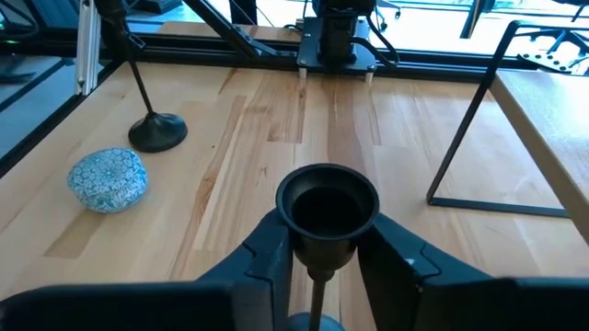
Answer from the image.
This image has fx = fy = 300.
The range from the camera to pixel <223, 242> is 27cm.
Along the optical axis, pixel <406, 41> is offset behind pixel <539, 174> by 23cm.
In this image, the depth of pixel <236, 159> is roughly 35cm.
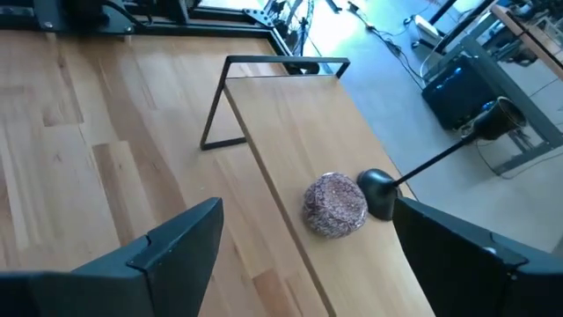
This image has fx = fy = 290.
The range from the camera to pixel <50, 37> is 44cm.
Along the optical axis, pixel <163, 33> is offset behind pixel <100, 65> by 9cm.
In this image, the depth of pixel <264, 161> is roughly 31cm.
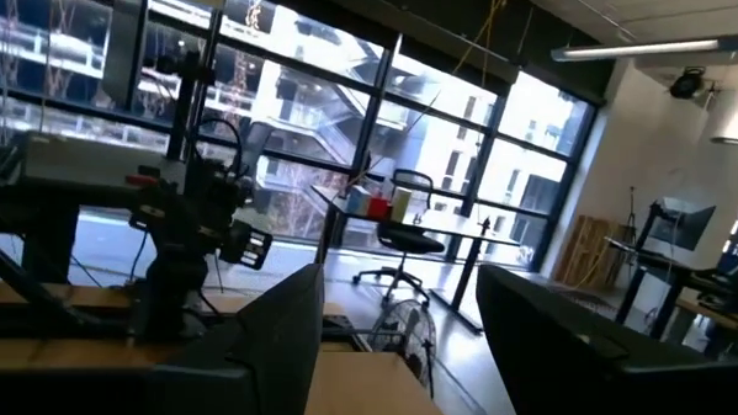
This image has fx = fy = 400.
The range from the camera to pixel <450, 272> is 452cm.
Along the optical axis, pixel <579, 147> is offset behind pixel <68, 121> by 235cm.
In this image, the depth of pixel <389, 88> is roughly 411cm.
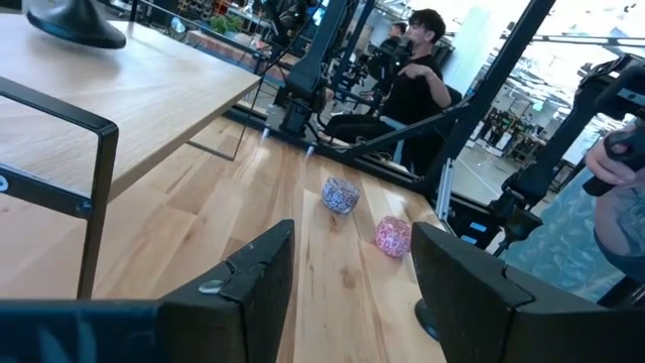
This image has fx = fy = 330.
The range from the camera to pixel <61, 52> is 25cm.
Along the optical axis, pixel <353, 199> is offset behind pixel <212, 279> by 47cm.
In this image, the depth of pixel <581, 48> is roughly 372cm.
